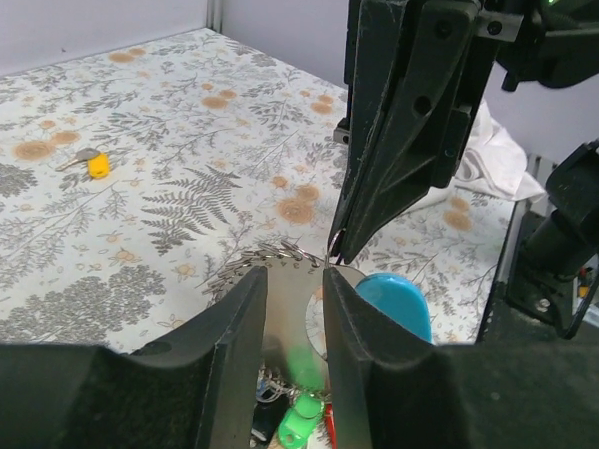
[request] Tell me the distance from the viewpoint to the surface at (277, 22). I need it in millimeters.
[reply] 814mm
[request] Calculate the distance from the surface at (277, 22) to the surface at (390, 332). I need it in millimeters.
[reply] 859mm
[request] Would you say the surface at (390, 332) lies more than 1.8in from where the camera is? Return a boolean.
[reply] True
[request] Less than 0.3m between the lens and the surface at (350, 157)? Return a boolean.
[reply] True
